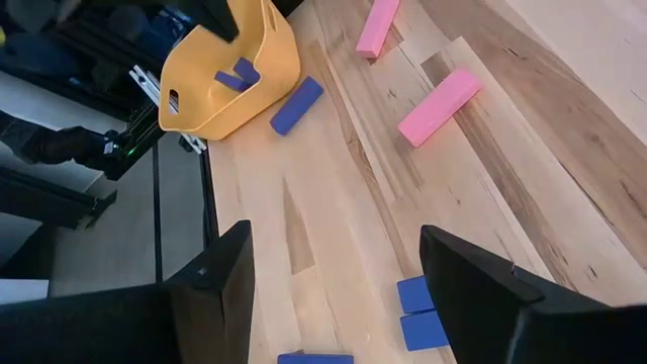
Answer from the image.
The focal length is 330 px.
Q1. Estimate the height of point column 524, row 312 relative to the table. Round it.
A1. ~8 inches

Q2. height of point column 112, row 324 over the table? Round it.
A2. ~10 inches

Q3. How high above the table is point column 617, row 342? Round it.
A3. ~8 inches

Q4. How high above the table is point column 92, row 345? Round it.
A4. ~10 inches

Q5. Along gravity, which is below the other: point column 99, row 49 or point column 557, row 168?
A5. point column 557, row 168

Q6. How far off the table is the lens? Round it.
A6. ~11 inches

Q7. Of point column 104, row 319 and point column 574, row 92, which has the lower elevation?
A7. point column 574, row 92

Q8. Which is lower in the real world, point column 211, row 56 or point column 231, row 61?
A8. point column 231, row 61

